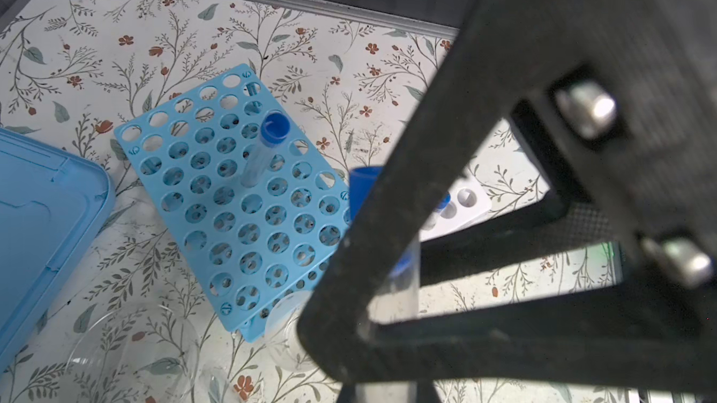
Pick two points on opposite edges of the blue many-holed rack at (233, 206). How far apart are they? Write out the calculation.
Real span: about 12.7 cm
Opposite edges: (176, 239), (321, 156)
Apparent span = sqrt((321 - 176)^2 + (239 - 156)^2) = 167 px
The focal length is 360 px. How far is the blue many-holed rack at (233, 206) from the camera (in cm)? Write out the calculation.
Depth = focal length * real span / apparent span = 360 * 12.7 / 167 = 27.4 cm
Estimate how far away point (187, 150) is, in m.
0.317
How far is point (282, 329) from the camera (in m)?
0.307
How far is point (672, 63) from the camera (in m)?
0.037
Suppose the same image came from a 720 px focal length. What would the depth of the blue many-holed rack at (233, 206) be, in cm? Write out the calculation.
Depth = focal length * real span / apparent span = 720 * 12.7 / 167 = 54.8 cm
